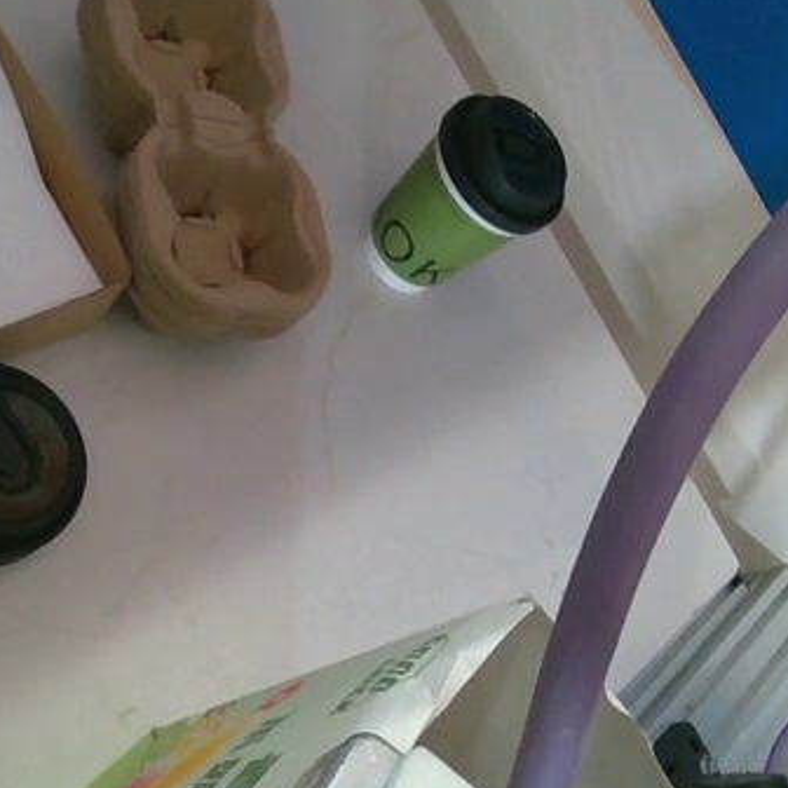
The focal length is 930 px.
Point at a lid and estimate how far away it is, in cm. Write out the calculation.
Pixel: (503, 158)
Endpoints: (452, 108), (556, 212)
Span in the image = √((556 - 452)² + (212 - 108)²) = 147 px
Physical span ≈ 8.5 cm
Distance from the camera = focal length · physical span / span in the image = 930 · 8.5 / 147 = 53.8 cm
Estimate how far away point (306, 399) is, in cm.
55.3
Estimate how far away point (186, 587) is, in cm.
47.7
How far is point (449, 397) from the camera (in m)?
0.618
